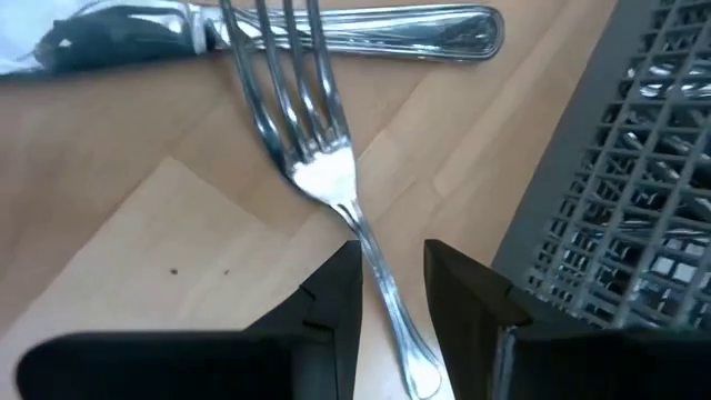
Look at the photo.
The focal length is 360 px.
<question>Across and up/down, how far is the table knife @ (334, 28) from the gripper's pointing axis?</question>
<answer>0.017 m to the left, then 0.066 m up.</answer>
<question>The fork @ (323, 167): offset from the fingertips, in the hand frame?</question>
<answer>0.021 m to the left, then 0.023 m up, then 0.022 m forward.</answer>
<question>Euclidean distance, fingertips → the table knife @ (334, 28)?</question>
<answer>0.073 m.</answer>
